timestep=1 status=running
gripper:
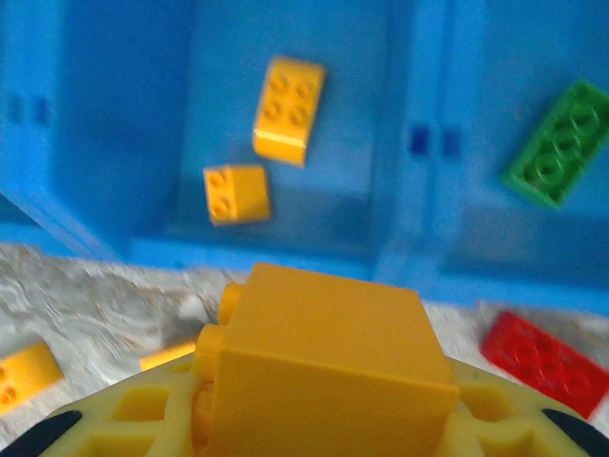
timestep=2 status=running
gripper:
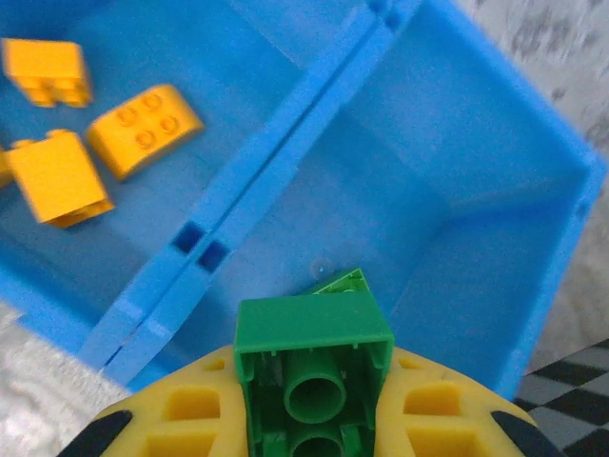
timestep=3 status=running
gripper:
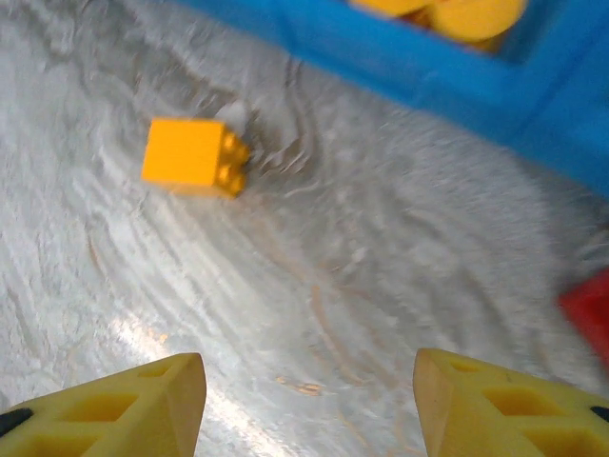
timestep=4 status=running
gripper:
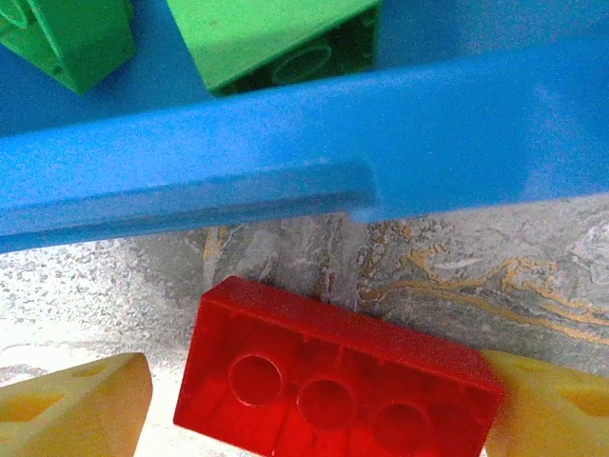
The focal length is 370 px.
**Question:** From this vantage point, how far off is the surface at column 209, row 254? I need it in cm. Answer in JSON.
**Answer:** {"answer_cm": 10.2}

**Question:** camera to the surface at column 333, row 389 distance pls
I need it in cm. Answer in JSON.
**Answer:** {"answer_cm": 8.0}

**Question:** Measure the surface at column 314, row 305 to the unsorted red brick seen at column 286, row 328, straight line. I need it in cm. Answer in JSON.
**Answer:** {"answer_cm": 1.1}

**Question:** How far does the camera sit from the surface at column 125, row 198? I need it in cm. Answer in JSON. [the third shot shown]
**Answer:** {"answer_cm": 21.5}

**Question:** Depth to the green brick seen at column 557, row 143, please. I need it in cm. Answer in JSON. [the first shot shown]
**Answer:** {"answer_cm": 20.1}

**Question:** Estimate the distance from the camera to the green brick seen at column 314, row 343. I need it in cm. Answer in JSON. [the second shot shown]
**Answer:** {"answer_cm": 6.9}

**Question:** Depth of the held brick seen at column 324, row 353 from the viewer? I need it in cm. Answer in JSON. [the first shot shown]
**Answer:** {"answer_cm": 5.7}

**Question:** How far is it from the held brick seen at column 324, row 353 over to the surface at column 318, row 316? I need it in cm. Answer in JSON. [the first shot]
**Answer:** {"answer_cm": 0.9}

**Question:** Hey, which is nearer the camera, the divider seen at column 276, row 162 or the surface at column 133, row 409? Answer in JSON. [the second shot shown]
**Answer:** {"answer": "surface at column 133, row 409"}

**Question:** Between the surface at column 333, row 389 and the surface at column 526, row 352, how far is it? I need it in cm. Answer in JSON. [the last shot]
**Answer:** {"answer_cm": 5.1}

